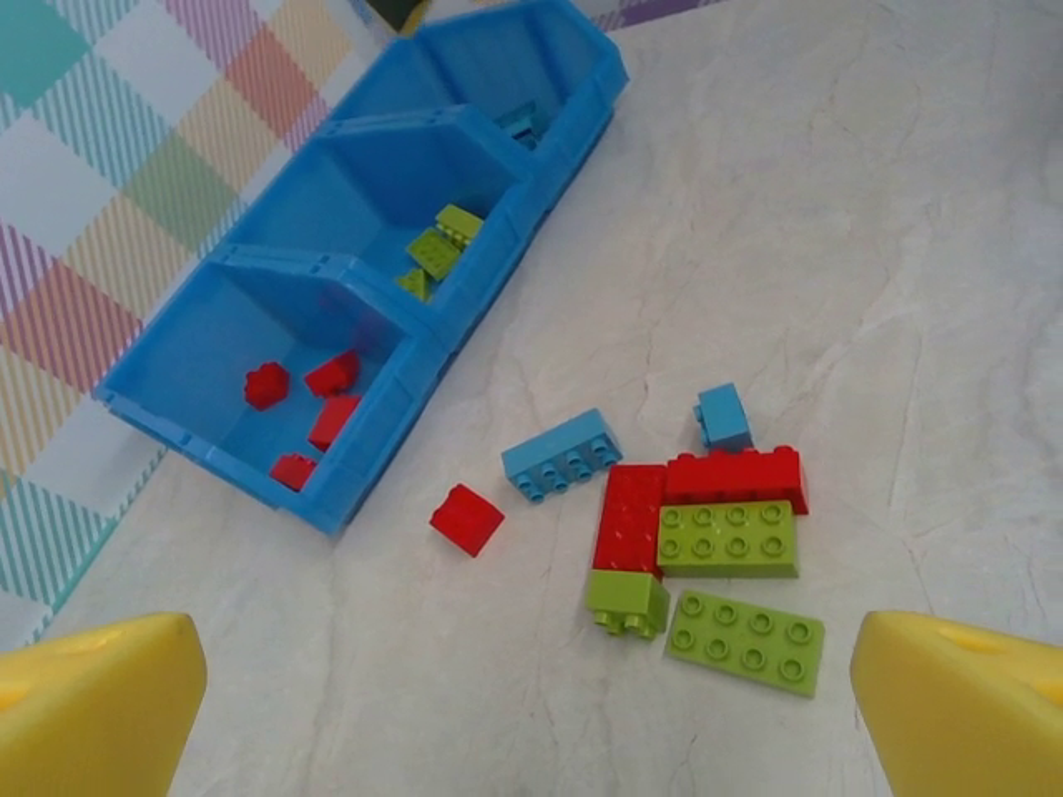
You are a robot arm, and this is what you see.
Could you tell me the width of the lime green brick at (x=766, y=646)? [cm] 3.0 cm.
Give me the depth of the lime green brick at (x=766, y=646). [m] 0.285 m.
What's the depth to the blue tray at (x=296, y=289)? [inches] 19.2 in.
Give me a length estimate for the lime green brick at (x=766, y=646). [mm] 64 mm.
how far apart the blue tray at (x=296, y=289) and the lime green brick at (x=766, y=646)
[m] 0.393 m.
